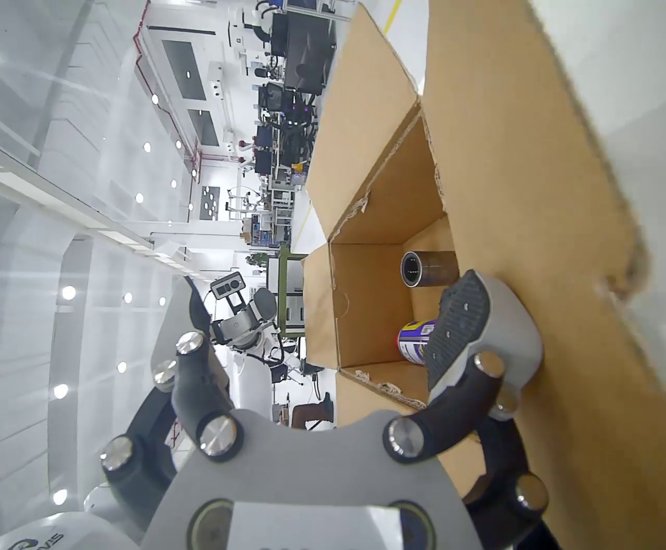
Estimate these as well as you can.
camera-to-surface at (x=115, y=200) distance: 4.23 metres
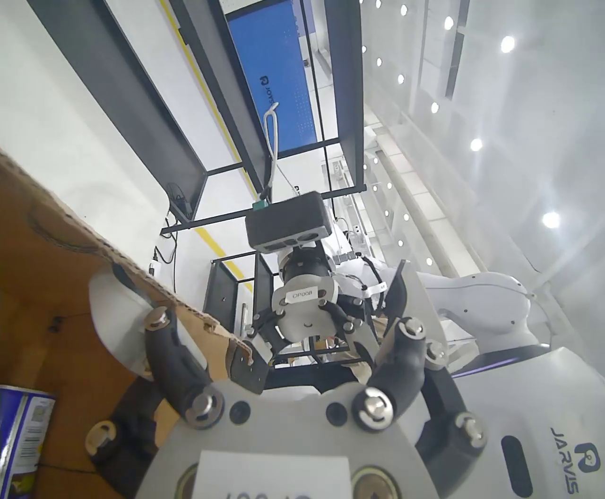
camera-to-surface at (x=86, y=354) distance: 0.22 metres
